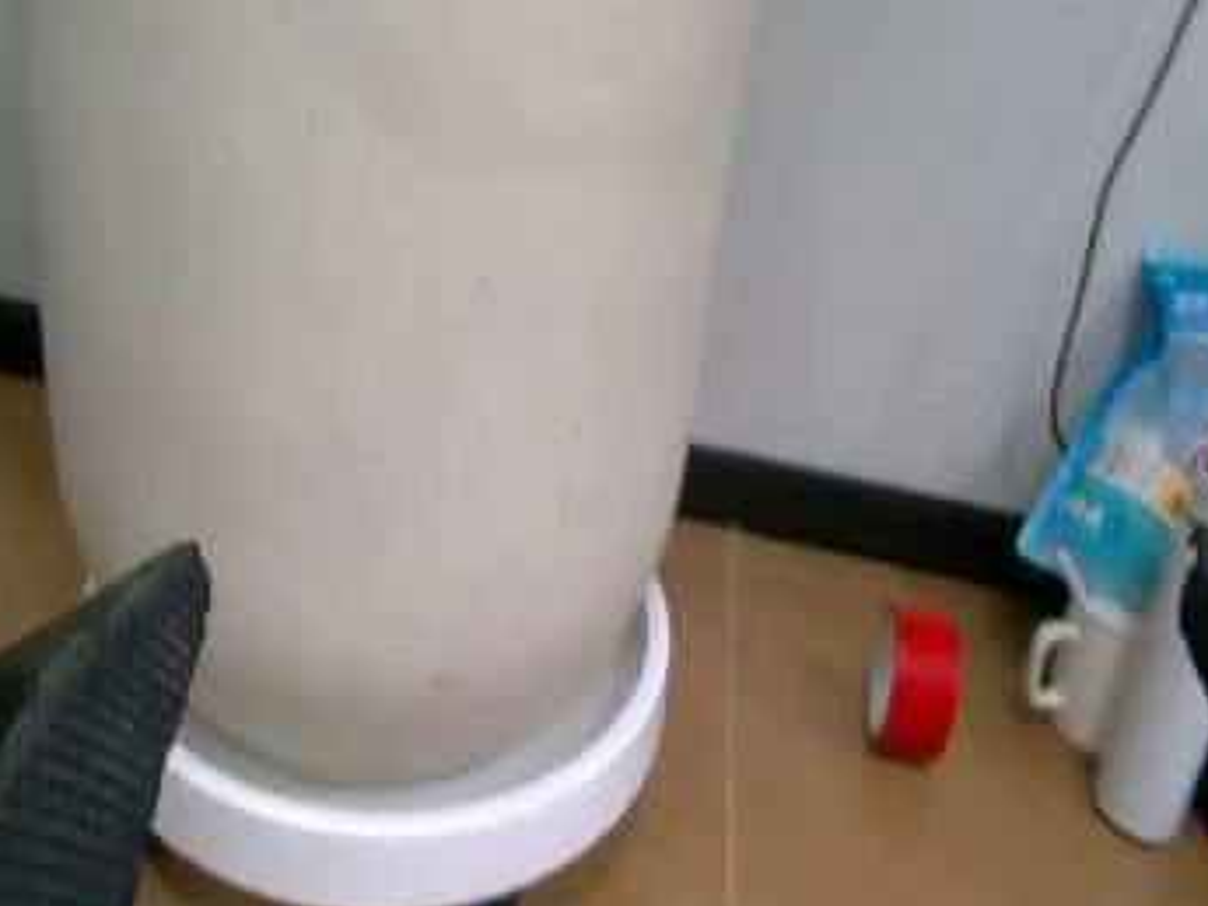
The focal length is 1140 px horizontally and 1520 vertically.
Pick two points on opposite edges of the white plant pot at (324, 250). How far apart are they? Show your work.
Actual span ≈ 34.4 cm
Edges: (47, 250), (712, 250)
Span in pixels = 712 - 47 = 665 px
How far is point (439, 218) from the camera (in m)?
0.50
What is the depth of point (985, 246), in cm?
101.6
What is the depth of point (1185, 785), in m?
0.85
